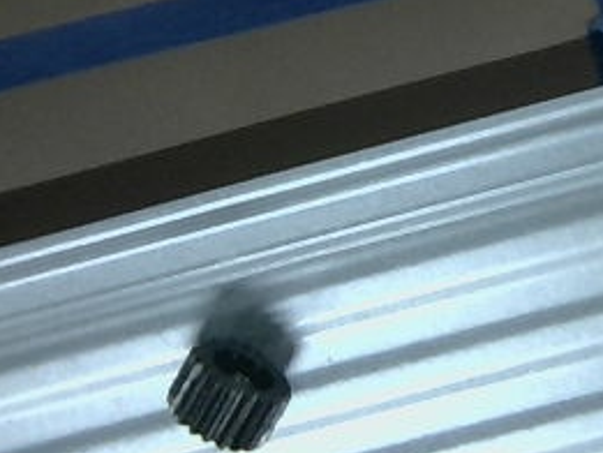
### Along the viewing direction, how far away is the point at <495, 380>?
approx. 23 centimetres

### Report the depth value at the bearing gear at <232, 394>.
approx. 22 centimetres

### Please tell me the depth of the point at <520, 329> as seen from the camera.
approx. 22 centimetres

